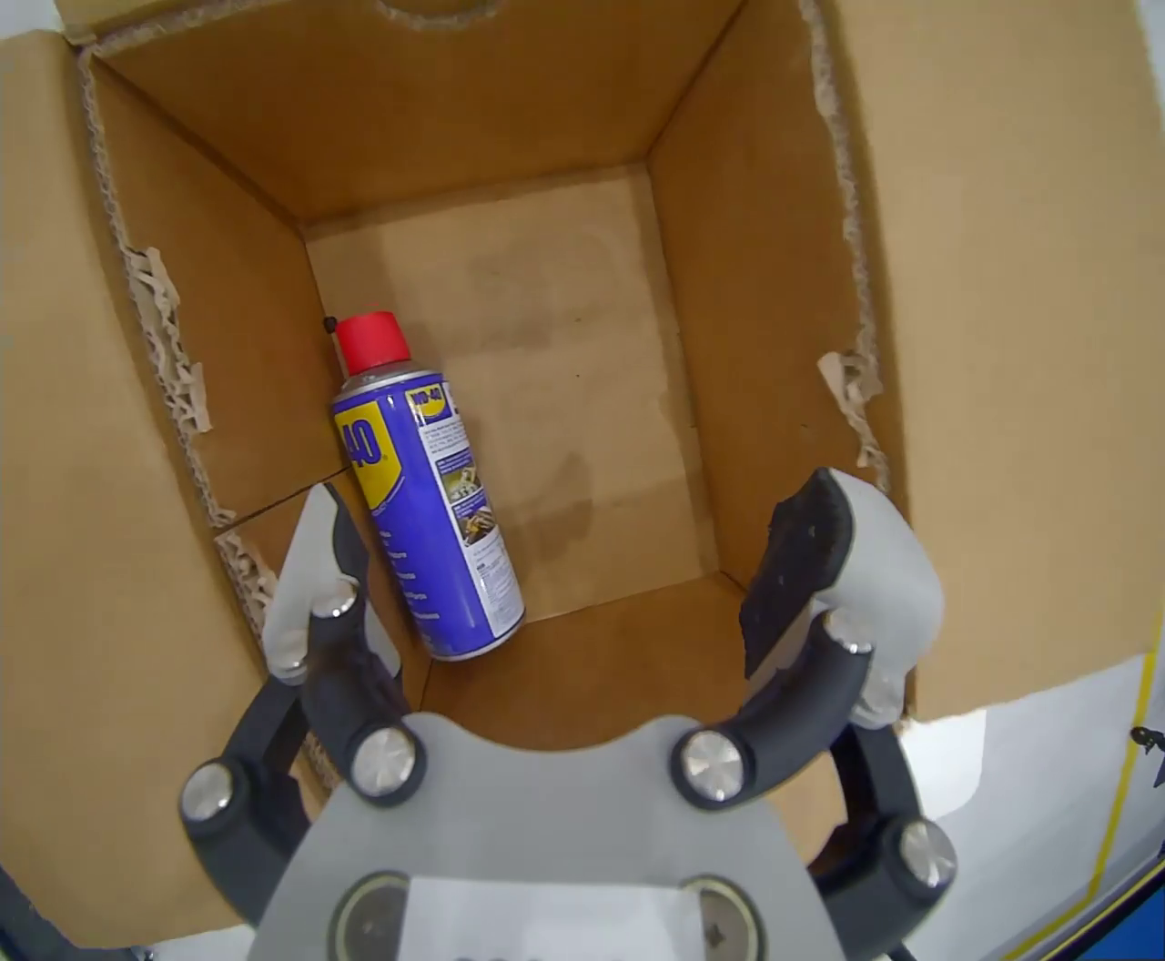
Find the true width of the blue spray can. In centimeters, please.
About 6.0 cm across.
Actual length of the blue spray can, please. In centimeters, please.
Roughly 19.4 cm.
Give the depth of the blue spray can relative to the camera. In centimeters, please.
Roughly 22.5 cm from the viewpoint.
